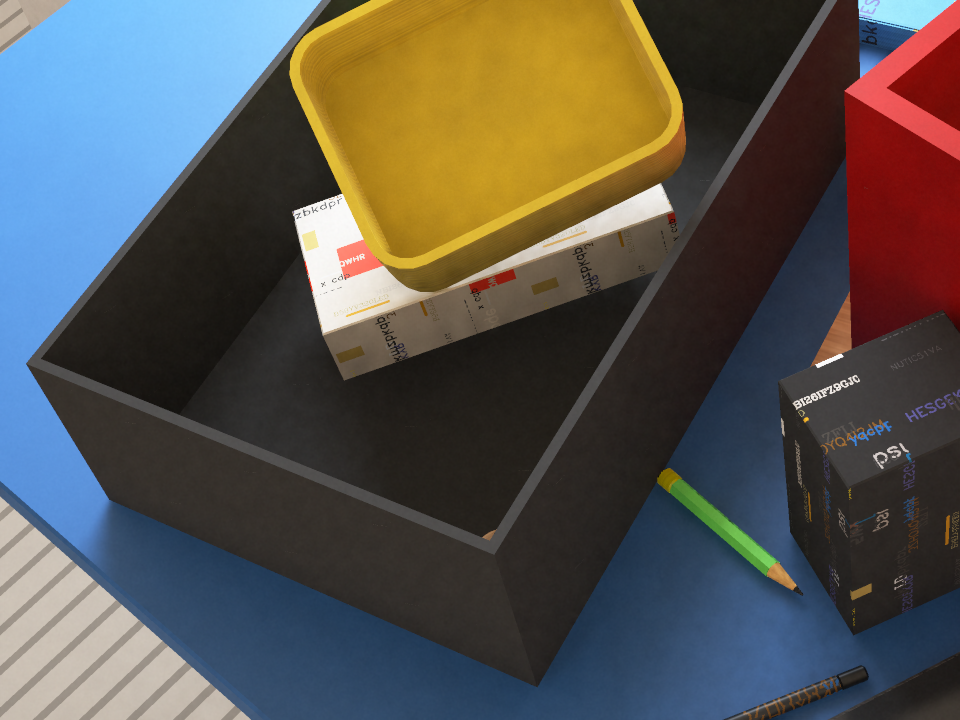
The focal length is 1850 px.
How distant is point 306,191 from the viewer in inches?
40.90

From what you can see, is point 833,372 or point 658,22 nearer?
point 833,372

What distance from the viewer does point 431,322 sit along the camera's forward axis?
927 mm

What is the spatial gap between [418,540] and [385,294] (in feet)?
0.541

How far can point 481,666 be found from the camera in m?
0.877

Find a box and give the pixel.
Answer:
[878, 470]

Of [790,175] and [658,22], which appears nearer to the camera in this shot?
[790,175]

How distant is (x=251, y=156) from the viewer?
38.64 inches

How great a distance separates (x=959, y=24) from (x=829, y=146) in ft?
0.756

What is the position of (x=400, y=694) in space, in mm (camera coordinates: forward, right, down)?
(875, -38, 158)

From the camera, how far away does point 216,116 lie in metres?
1.138

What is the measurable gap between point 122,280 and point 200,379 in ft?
0.341

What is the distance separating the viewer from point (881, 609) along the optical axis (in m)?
0.843

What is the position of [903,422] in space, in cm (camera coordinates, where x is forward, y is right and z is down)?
(76.9, 17.6, 2.6)

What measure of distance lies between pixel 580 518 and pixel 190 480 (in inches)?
7.50

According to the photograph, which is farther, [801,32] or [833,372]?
[801,32]

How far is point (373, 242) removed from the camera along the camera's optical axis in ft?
2.826

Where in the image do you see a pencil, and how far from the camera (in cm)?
(725, 528), 88.8 cm

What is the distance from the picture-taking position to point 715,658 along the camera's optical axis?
2.815 ft
